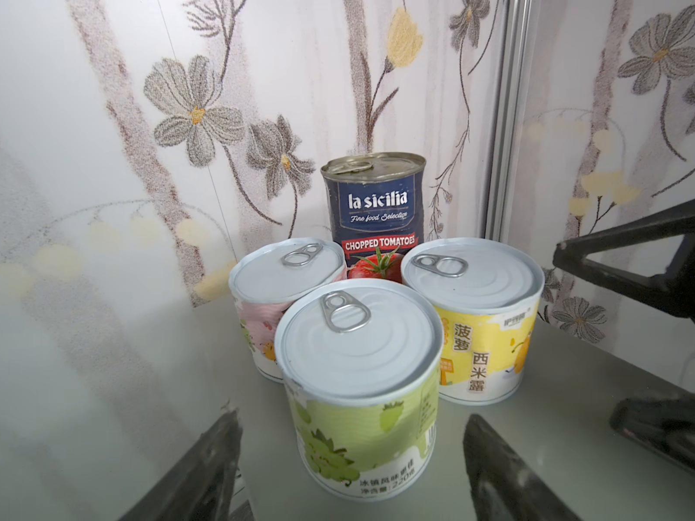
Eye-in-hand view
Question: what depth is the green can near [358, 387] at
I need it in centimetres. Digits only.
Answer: 10.7

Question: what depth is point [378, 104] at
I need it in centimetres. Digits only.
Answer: 45.5

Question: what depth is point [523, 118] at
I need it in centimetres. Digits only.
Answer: 61.2

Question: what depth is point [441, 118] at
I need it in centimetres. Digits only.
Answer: 54.6

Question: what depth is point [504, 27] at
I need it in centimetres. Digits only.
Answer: 56.6

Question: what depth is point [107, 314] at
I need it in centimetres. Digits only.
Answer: 32.0

